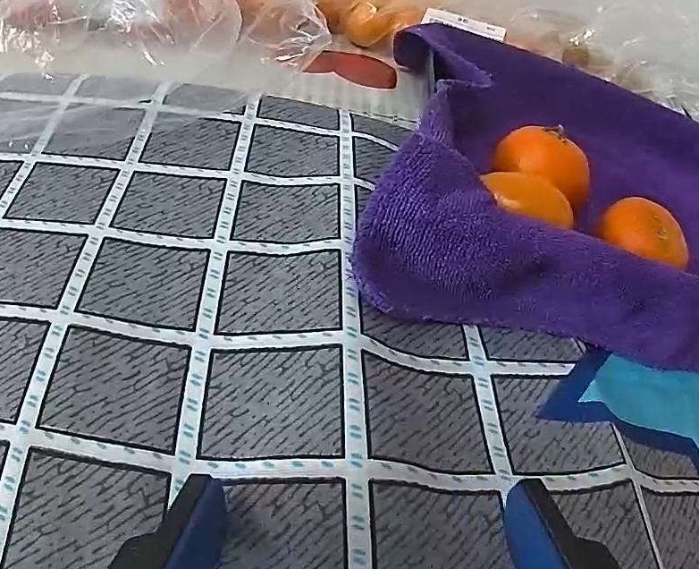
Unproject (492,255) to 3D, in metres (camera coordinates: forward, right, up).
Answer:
(0.159, 0.042, 0.009)

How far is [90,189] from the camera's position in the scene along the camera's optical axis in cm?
18.6

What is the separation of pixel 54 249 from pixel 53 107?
8.9 cm

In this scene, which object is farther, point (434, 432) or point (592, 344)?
point (592, 344)

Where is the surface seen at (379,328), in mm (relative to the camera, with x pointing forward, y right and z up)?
(161, 9, -13)

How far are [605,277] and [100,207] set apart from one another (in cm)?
17.3

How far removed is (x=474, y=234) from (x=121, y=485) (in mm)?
115

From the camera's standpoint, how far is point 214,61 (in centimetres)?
24.4

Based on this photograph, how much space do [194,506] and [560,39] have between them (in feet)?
1.380

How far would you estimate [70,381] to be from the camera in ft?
0.425

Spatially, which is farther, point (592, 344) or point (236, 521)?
point (592, 344)

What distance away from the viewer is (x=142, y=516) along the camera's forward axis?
0.109 metres

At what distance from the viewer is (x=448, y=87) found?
0.231 meters

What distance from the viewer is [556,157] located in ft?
0.676

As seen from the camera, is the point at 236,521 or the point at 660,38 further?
the point at 660,38

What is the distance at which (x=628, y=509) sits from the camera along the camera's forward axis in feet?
0.431

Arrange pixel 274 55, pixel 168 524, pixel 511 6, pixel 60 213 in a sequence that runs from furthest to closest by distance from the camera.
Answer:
pixel 511 6 → pixel 274 55 → pixel 60 213 → pixel 168 524

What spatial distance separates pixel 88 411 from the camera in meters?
0.125

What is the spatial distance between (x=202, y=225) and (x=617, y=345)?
0.150 meters

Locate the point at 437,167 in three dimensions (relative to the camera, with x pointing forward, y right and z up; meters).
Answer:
(0.158, 0.026, 0.035)

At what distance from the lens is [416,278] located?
164 millimetres

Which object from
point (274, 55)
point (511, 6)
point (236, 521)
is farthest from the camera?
point (511, 6)

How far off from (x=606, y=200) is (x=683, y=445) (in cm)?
13.9
